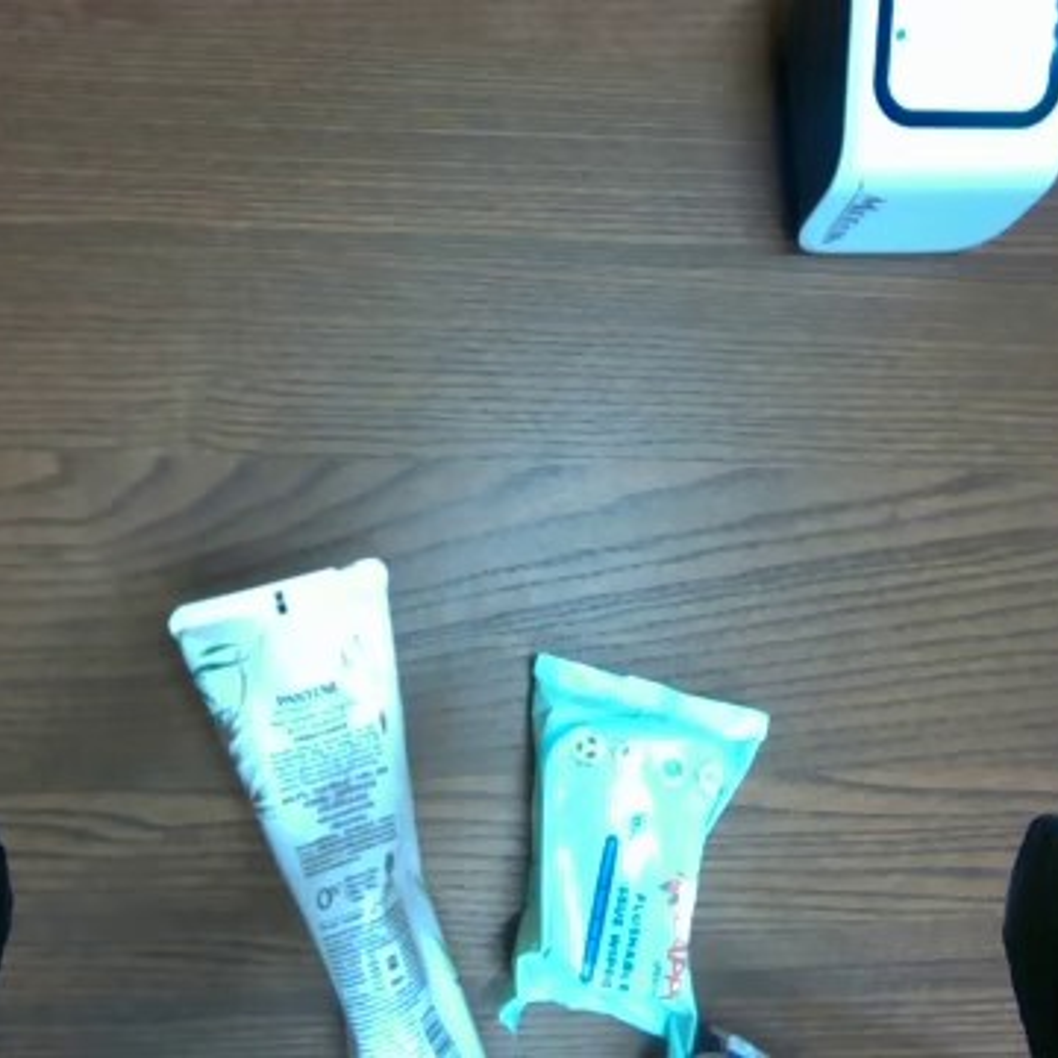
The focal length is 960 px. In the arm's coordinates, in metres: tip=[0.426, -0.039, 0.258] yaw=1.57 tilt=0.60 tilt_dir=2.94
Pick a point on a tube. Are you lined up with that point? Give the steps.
Tube: at (289, 648)
Where the gripper would land if lowered vertically: (391, 718)
Offset right in the picture ≈ -0.036 m
Offset up in the picture ≈ 0.024 m
Picture right, in the arm's axes = (cos(yaw), sin(yaw)) = (cos(1.57), sin(1.57)) = (0.001, 1.000)
Picture up, in the arm's axes = (-sin(yaw), cos(yaw)) = (-1.000, 0.001)
Move = offset right × picture right + offset up × picture up = -0.036 × (0.001, 1.000) + 0.024 × (-1.000, 0.001) = (-0.024, -0.036) m
Goal = tip + move = (0.426, -0.039) + (-0.024, -0.036) = (0.402, -0.075) m
Distance to move = √((-0.024)² + (-0.036)²) = 0.043 m
Lined up (within 0.02 m)? 0.043 ≥ 0.02, so no
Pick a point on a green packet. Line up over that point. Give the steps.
Green packet: at (642, 747)
Where the gripper would land if lowered vertically: (391, 718)
Offset right in the picture ≈ 0.090 m
Offset up in the picture ≈ -0.010 m
Picture right, in the arm's axes = (cos(yaw), sin(yaw)) = (cos(1.57), sin(1.57)) = (0.001, 1.000)
Picture up, in the arm's axes = (-sin(yaw), cos(yaw)) = (-1.000, 0.001)
Move = offset right × picture right + offset up × picture up = 0.090 × (0.001, 1.000) + (-0.010) × (-1.000, 0.001) = (0.010, 0.090) m
Goal = tip + move = (0.426, -0.039) + (0.010, 0.090) = (0.436, 0.051) m
Distance to move = √(0.010² + 0.090²) = 0.091 m
Lined up before moving (within 0.02 m)? 0.091 ≥ 0.02, so no
